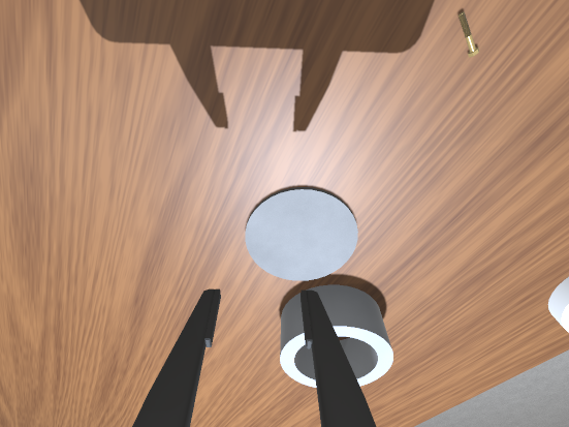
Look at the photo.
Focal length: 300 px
1. left or right of the gripper, the bolt seen at (468, 35)? Return JSON.
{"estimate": "right"}
2. How far forward, along the gripper's axis, is the roll of tape seen at (347, 321) from the tips of the jaws? (in cm) Return JSON.
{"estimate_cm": 6.4}
3. Sideways, where's the roll of tape seen at (347, 321) compared to the fingertips? (in cm) Return JSON. Use signs: + is left.
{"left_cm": -7.0}
4. aim check on the coaster seen at (301, 234), tolerance 2 centimetres
Return JSON.
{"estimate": false}
